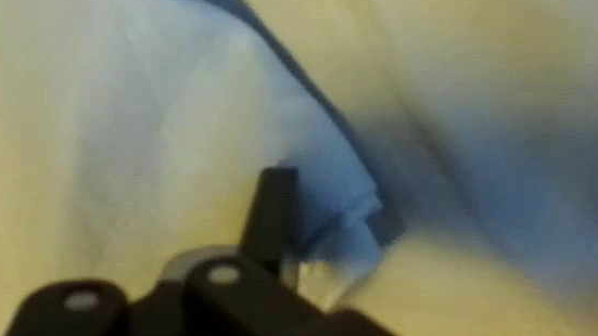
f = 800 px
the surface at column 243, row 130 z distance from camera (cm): 16.8
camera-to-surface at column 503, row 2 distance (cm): 14.4
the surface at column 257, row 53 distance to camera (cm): 16.8
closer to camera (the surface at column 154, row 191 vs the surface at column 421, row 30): surface at column 421, row 30
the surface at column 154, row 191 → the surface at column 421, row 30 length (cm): 6.9
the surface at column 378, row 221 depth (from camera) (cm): 17.5
